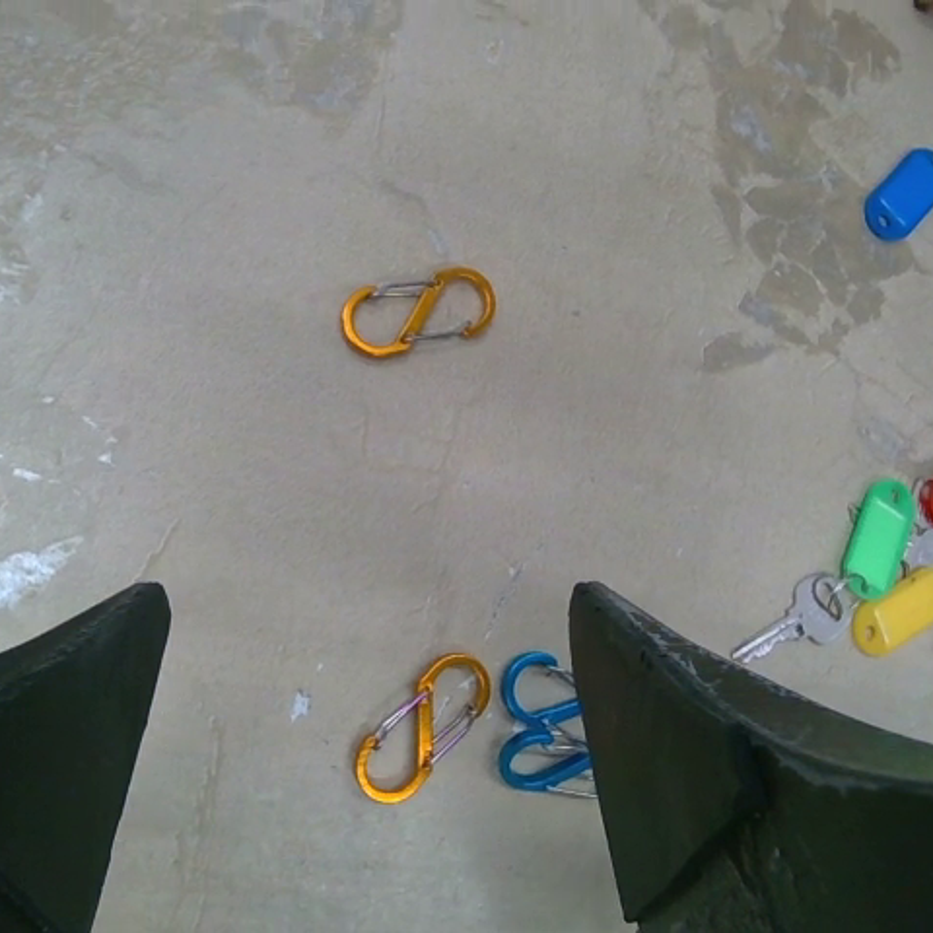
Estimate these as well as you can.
to line up with the green tag at (889, 510), should the gripper go left or right?
right
Should the silver key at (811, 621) go left or right if it is to be horizontally centred in this photo?
left
For the gripper to line itself up with the yellow tag at (885, 622), does it need to move left or right?
right
Would the fingertips go beyond being level with the yellow tag at (885, 622) if the gripper moved 0.05 m the way it points?
No.
